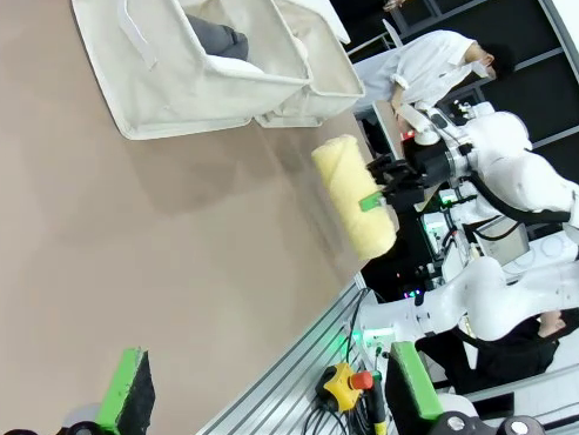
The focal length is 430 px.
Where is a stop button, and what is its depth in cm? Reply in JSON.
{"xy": [341, 385], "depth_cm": 82.6}
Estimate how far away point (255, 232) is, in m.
0.592
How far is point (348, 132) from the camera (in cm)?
109.5
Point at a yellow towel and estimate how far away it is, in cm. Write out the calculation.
Location: (354, 198)
Edges: (333, 207), (379, 186)
Span in pixels = sqrt((379 - 333)**2 + (207 - 186)**2) = 51 px
Real span ~ 8.8 cm
Distance = focal length * real span / span in pixels = 430 * 8.8 / 51 = 74.2 cm
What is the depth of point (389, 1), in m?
2.857
